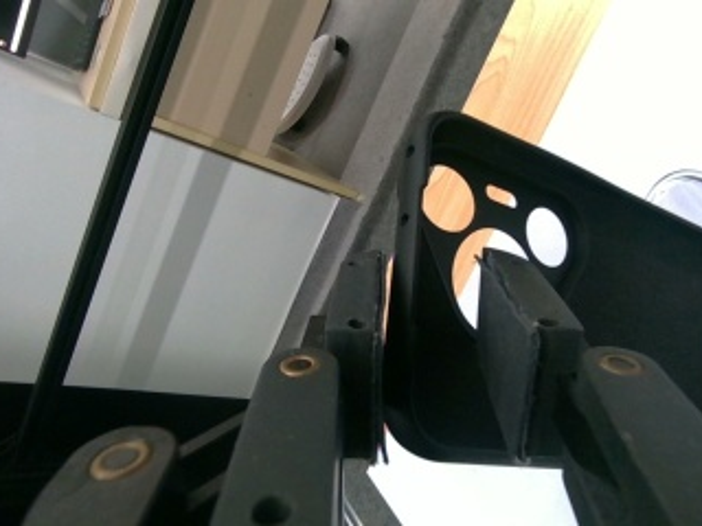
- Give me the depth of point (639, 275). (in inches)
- approx. 6.1 in
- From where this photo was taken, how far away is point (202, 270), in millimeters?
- approx. 1318 mm
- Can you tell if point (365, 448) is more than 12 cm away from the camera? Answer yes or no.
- no
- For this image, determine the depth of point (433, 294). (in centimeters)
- approx. 10.2 cm
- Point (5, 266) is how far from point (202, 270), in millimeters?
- approx. 423 mm
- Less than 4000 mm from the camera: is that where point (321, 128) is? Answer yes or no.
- yes
